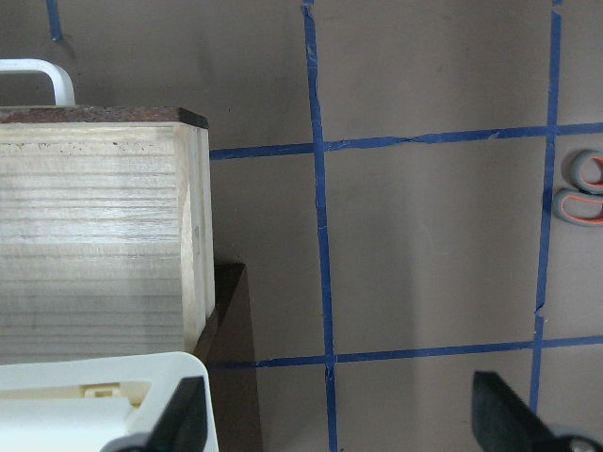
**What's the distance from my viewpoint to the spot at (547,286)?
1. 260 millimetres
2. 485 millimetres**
2. 485 millimetres

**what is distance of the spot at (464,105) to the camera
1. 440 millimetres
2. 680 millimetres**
1. 440 millimetres

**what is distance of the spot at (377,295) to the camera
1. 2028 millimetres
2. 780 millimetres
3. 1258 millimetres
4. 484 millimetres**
4. 484 millimetres

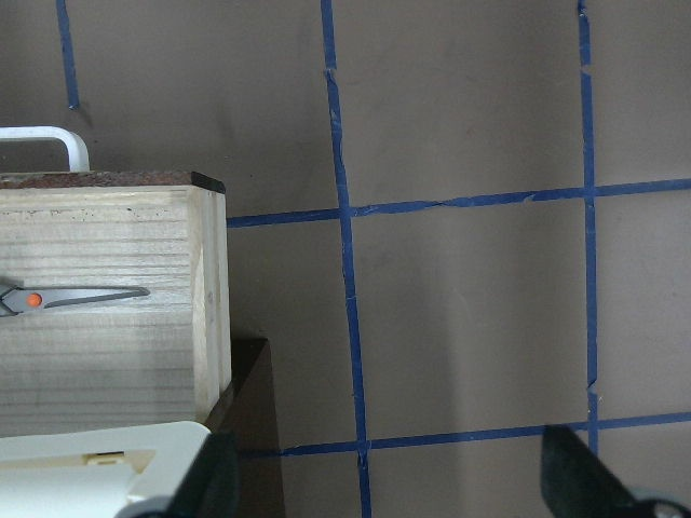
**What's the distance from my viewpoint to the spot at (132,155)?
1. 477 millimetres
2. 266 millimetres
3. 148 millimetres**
1. 477 millimetres

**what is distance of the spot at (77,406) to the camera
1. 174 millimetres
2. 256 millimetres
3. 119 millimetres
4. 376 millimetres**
4. 376 millimetres

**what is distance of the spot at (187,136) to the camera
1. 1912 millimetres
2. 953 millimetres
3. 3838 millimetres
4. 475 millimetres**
4. 475 millimetres

